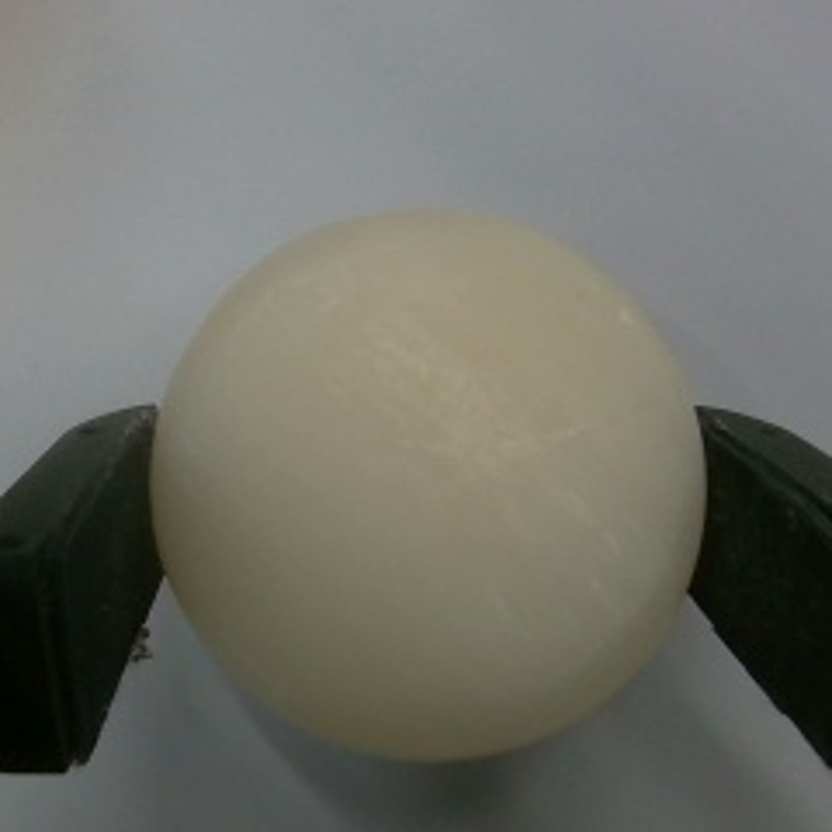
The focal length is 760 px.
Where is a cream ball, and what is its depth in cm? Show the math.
Pixel: (428, 476)
Edges: (154, 487), (702, 487)
Size in the image = 702 - 154 = 548 px
Real size ≈ 5.9 cm
Depth = focal length · real size / size in the image = 760 · 5.9 / 548 = 8.2 cm
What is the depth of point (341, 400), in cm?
7.7
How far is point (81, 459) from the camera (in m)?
0.079
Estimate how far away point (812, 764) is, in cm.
10.3
